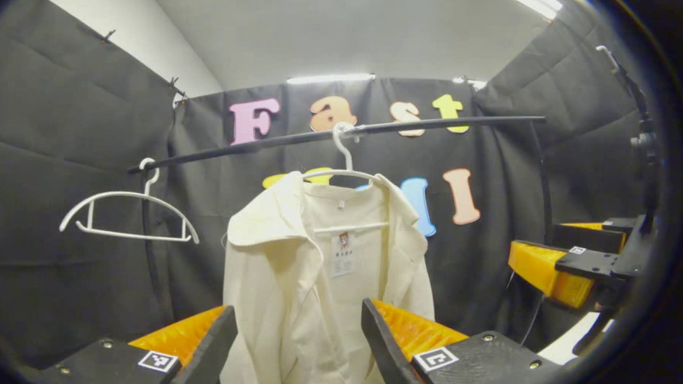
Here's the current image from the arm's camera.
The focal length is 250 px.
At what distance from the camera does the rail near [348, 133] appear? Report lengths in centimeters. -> I'd estimate 41.4cm.
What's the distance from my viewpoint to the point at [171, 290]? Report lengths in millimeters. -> Maybe 884mm.
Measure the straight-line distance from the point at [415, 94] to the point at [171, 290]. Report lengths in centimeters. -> The distance is about 169.7cm.
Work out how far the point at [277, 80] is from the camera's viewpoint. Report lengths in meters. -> The camera is 2.486m from the point at [277, 80].
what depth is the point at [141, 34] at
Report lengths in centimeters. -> 84.6cm, roughly.
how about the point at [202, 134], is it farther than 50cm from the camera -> yes
